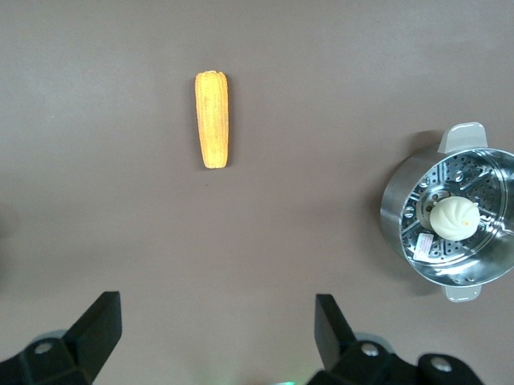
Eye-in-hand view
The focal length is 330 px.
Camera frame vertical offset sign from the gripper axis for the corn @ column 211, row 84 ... up
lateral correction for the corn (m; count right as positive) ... -0.034
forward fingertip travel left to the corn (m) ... 0.364
